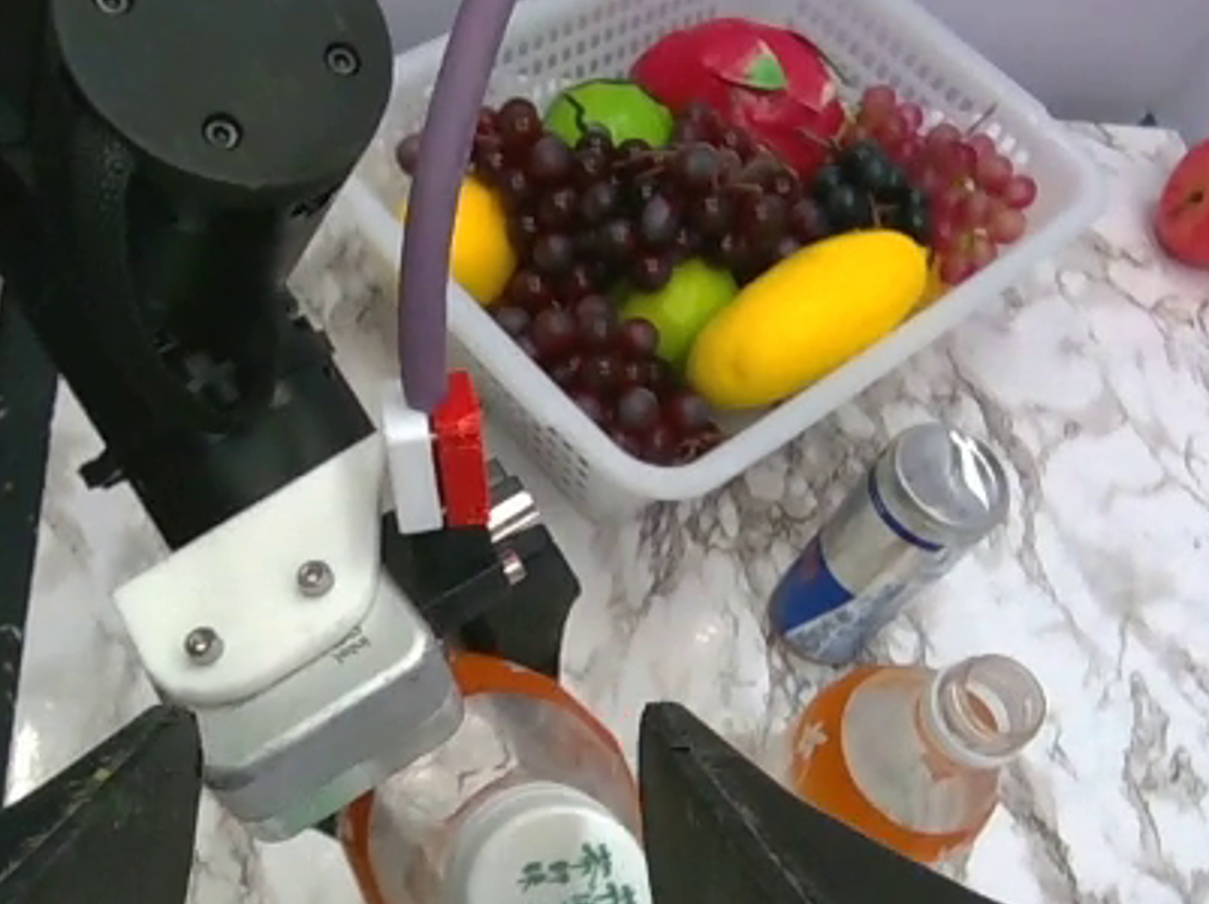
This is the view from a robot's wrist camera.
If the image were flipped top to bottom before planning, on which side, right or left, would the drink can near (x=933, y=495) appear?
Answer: Right.
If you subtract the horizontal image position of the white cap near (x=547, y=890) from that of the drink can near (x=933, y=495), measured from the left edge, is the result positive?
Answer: Yes.
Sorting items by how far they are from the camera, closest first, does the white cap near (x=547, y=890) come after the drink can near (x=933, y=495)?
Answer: No.
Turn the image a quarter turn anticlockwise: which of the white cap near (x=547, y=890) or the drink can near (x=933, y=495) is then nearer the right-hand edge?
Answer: The white cap.
